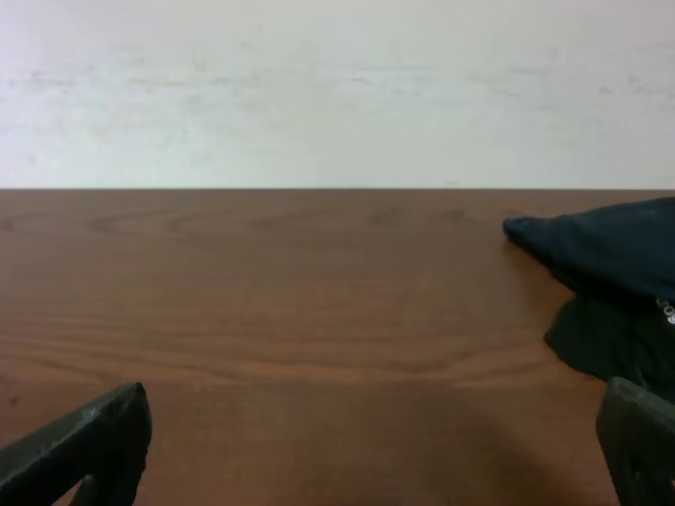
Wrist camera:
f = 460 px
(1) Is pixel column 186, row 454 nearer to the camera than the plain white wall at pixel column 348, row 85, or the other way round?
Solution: Pixel column 186, row 454
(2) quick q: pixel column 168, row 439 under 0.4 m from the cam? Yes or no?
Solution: Yes
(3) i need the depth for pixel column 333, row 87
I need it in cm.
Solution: About 55.3 cm
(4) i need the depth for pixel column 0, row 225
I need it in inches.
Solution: About 22.3 in
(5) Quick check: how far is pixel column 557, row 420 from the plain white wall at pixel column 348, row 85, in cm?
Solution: About 43.0 cm
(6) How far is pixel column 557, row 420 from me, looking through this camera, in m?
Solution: About 0.283 m
